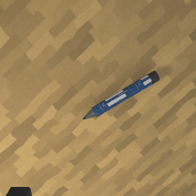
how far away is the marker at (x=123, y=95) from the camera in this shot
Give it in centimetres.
Close to 39.3cm.

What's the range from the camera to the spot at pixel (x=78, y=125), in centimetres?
About 40.9cm.

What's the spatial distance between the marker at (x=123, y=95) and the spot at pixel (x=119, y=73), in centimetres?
Best guess: 3.2cm.

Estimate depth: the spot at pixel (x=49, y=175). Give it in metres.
The depth is 0.422m.

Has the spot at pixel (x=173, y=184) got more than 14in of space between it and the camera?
yes

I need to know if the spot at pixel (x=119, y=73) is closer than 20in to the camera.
yes

